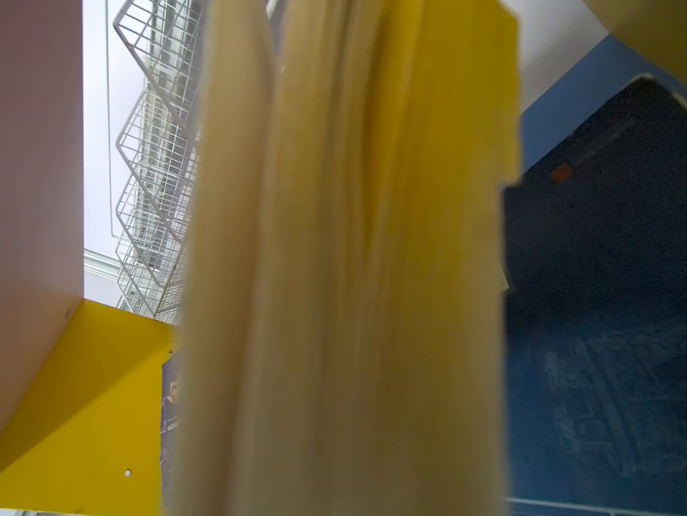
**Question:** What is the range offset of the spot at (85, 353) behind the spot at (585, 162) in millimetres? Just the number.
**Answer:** 223

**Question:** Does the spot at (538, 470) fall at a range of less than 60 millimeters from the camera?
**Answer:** No.

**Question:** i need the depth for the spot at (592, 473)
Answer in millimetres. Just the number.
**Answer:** 115

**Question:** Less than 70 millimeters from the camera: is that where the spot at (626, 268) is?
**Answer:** No.

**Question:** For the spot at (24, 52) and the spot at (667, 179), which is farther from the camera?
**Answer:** spot at (24, 52)

